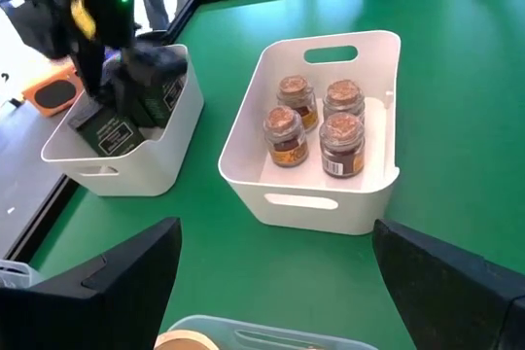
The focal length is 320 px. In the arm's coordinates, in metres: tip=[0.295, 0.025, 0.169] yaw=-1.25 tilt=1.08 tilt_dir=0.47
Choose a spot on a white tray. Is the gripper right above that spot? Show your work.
White tray: at (317, 194)
Where the gripper would land: (317, 347)
Error right in the image ≈ 0.020 m
Error up in the image ≈ 0.084 m
Image right, in the arm's axes = (cos(yaw), sin(yaw)) = (cos(-1.25), sin(-1.25)) = (0.315, -0.949)
Image up, in the arm's axes = (-sin(yaw), cos(yaw)) = (0.949, 0.315)
Move = error right * image right + error up * image up = 0.020 * (0.315, -0.949) + 0.084 * (0.949, 0.315) = (0.086, 0.007) m
Target = tip + move = (0.295, 0.025) + (0.086, 0.007) = (0.381, 0.032) m
Length of the move = sqrt(0.086^2 + 0.007^2) = 0.086 m
Lined up (within 0.02 m)? 0.086 >= 0.02, so no
